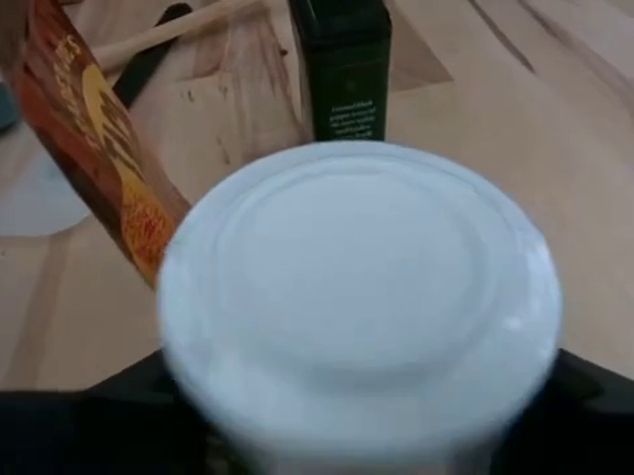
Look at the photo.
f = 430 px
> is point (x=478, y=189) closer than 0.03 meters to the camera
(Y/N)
N
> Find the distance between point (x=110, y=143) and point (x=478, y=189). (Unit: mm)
83 millimeters
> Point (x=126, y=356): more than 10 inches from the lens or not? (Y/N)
N
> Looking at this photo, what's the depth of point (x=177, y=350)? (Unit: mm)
62 millimeters
